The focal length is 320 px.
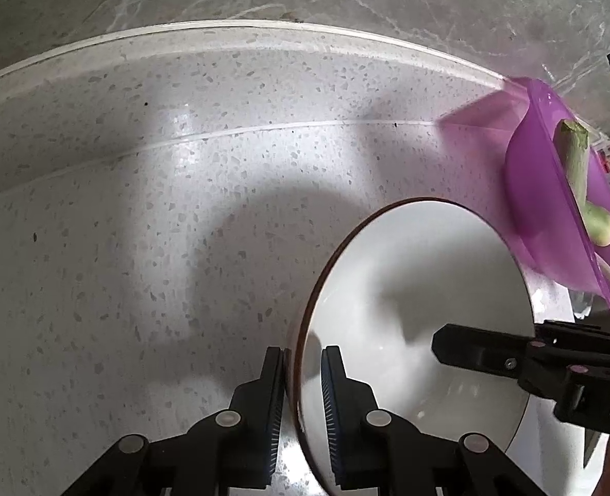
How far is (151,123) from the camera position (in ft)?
0.433

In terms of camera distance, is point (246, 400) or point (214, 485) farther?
point (246, 400)

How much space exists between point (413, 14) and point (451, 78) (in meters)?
0.073

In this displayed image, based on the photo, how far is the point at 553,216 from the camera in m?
0.191

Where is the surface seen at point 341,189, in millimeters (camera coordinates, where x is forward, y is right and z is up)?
(188, 22, 35)

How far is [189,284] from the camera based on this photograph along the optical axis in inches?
5.52

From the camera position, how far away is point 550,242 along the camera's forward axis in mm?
203

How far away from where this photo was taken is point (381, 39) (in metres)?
0.138

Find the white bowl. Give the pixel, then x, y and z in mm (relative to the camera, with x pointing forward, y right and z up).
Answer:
[416,317], at (167, 62, -38)

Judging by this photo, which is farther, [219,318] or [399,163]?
[399,163]

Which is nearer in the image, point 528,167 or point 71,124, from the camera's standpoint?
point 71,124

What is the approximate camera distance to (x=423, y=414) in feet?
0.497

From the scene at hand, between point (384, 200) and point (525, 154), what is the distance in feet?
0.477

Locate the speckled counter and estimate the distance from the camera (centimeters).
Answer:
(106, 234), 13.0 centimeters

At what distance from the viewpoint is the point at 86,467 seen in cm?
9.4

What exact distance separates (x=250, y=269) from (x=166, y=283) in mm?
41

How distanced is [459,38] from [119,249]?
221 millimetres

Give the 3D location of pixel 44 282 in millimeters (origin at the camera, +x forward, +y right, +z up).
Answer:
(112, -122, -13)

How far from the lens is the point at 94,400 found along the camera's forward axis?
10.7 centimetres
